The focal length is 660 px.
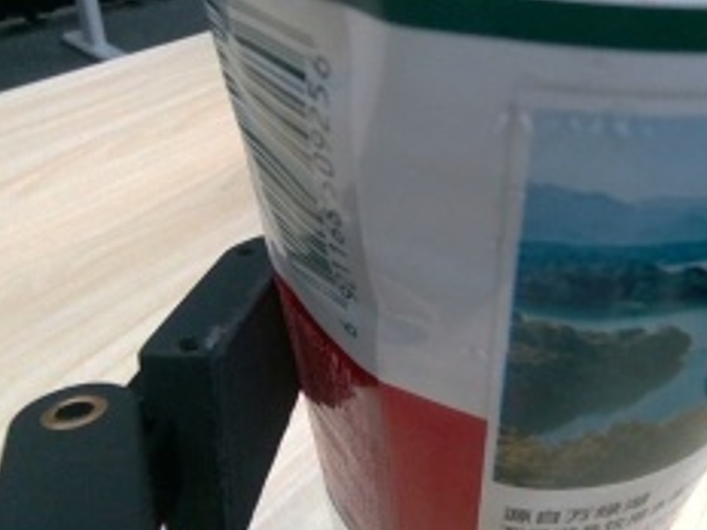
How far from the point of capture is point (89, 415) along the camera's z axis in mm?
69

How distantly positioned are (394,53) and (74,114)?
1.401 feet

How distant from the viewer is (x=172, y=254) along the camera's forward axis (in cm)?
32.0

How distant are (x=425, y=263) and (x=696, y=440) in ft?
0.125

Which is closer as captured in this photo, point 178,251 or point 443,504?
point 443,504

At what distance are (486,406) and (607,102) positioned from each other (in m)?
0.031

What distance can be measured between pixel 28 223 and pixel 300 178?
0.320m

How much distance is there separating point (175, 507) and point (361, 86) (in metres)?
0.055

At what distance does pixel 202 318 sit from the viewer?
7.8 centimetres

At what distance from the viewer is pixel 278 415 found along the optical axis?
0.089 metres

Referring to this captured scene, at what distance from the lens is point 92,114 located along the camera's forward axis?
1.391 ft

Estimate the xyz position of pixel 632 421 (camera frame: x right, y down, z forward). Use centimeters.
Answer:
(2.6, 1.5, 5.9)

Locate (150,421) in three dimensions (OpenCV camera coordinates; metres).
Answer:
(-0.021, 0.016, 0.073)

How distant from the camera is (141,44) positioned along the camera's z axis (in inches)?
81.89

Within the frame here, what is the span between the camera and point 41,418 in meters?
0.068

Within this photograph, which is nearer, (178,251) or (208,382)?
(208,382)

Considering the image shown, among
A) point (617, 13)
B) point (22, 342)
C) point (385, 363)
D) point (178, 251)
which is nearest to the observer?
point (617, 13)

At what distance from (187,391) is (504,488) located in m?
0.034

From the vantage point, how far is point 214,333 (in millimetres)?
74

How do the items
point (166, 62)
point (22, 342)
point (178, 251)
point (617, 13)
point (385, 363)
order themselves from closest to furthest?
point (617, 13)
point (385, 363)
point (22, 342)
point (178, 251)
point (166, 62)

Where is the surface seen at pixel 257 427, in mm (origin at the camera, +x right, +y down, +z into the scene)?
(-11, 20, 83)

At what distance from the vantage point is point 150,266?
31.4cm

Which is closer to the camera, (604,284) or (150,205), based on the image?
(604,284)
